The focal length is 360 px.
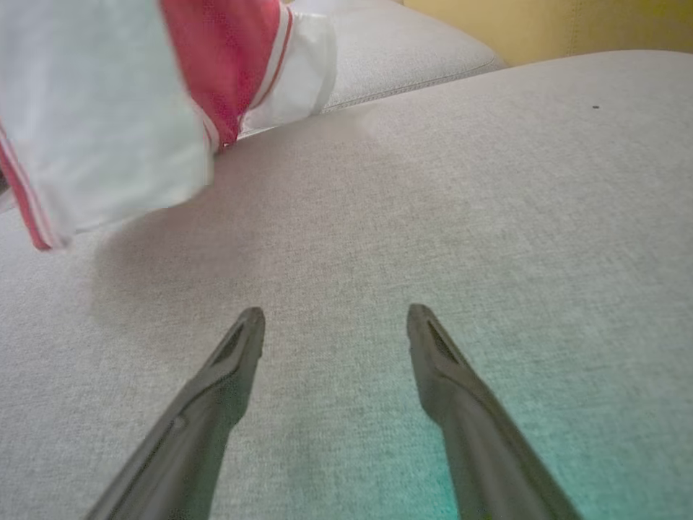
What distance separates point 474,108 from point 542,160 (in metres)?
0.103

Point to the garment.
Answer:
(85, 123)

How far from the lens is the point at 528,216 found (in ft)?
0.589

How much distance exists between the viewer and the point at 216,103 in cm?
28.4

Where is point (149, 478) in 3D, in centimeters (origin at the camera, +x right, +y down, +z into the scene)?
(-3.4, 3.8, 5.7)

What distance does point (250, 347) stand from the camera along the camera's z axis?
9.2 centimetres

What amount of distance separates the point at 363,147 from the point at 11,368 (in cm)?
26.0

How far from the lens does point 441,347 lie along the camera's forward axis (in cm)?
9.3

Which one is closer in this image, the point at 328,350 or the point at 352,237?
the point at 328,350

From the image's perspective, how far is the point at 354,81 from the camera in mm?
565

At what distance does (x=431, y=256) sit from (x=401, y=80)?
1.523 ft

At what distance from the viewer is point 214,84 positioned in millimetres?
277

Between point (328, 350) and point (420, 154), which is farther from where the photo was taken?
point (420, 154)

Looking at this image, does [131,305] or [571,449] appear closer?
[571,449]

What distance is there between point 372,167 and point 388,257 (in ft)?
0.303

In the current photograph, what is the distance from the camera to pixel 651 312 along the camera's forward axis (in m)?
0.132

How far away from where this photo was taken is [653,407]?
0.109 metres

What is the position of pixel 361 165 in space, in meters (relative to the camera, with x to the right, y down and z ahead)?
(0.010, -0.064, 0.252)
